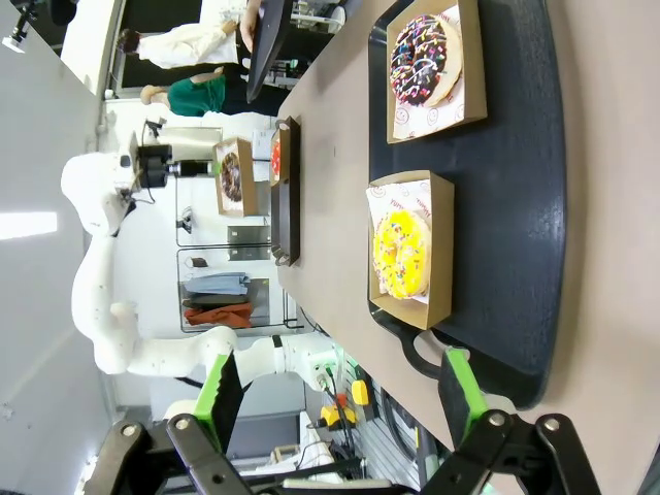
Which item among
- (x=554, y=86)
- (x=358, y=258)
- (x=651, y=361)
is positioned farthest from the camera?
(x=358, y=258)

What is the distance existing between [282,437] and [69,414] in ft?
8.673

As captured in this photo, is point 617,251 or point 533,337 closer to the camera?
point 617,251

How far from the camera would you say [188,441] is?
8.3cm

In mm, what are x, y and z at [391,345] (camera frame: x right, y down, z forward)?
(73, 117, 474)

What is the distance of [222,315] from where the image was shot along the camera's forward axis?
13.731 ft

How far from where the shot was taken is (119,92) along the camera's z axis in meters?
3.645

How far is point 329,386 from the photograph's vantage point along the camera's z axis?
1.049m

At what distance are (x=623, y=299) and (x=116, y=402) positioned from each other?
486.1 centimetres

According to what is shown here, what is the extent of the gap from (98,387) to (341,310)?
3933 millimetres

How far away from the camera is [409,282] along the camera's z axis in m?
0.349

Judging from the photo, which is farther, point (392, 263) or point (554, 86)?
point (392, 263)

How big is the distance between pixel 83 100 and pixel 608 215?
425.9cm

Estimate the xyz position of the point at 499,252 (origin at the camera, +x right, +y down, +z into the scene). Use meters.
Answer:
(0.131, -0.003, 0.279)

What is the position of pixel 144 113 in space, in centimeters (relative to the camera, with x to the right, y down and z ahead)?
(-222.7, -166.9, 378.7)

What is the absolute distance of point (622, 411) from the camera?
0.169 m

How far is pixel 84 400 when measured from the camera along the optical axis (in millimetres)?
2884

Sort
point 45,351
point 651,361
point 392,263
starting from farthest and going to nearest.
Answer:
point 45,351 > point 392,263 > point 651,361

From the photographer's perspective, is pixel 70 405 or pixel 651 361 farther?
pixel 70 405

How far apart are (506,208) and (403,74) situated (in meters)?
0.162

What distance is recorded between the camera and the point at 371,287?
434mm

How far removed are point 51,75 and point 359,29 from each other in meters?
3.158

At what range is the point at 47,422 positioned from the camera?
2.101 m
